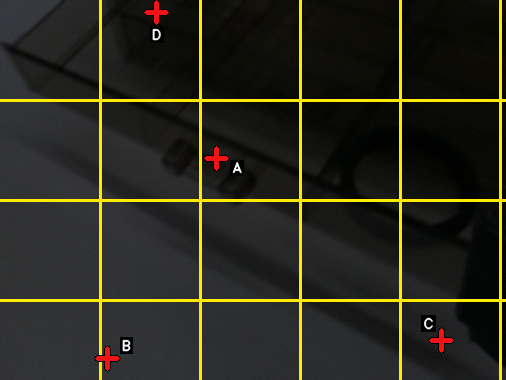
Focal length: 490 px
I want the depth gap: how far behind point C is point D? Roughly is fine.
6 centimetres
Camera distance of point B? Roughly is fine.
18 centimetres
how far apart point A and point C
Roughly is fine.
10 centimetres
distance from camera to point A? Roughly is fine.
17 centimetres
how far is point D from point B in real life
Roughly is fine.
17 centimetres
